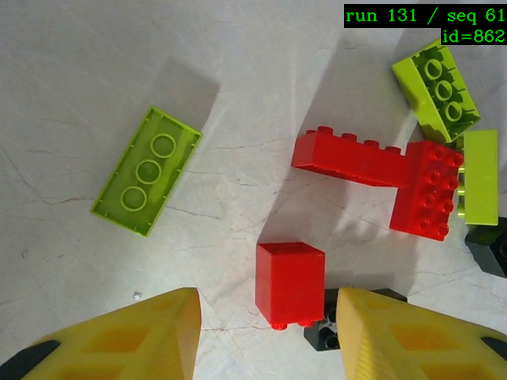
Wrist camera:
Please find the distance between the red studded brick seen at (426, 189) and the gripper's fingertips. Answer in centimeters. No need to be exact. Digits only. 17
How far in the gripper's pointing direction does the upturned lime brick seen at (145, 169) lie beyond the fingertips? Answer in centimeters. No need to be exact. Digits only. 9
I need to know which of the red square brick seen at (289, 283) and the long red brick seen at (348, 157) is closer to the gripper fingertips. red square brick
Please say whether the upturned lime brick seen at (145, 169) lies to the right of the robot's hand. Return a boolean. False
